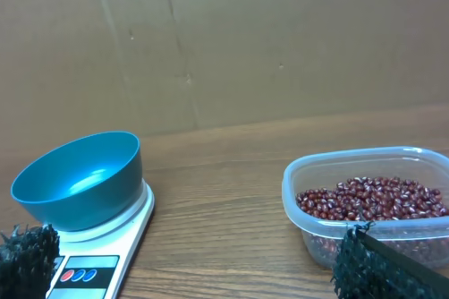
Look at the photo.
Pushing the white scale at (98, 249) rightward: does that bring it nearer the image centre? yes
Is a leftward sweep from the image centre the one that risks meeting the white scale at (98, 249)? yes
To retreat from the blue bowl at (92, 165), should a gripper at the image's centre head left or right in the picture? right
